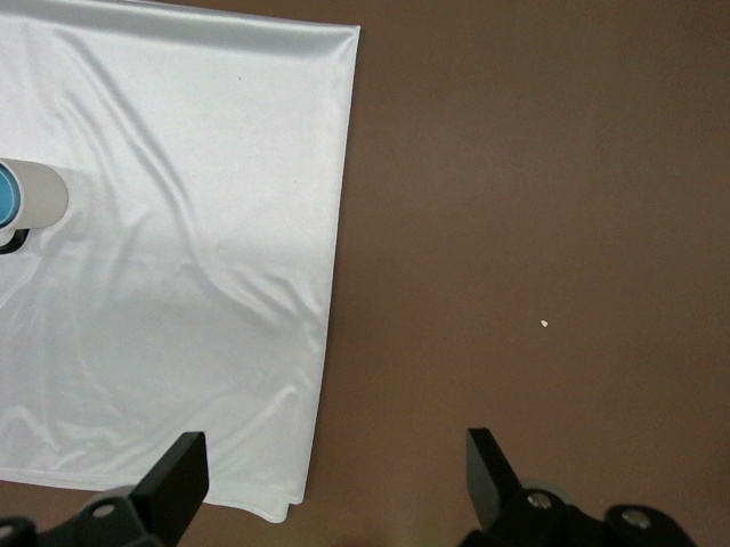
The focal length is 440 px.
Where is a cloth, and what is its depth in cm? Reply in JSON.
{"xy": [165, 312], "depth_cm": 62.4}
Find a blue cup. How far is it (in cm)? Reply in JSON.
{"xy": [8, 185], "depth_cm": 50.5}
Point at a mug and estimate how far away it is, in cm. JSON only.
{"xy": [34, 194], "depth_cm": 53.9}
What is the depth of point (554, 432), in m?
0.64
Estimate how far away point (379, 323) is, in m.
0.62
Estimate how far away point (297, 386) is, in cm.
63.7
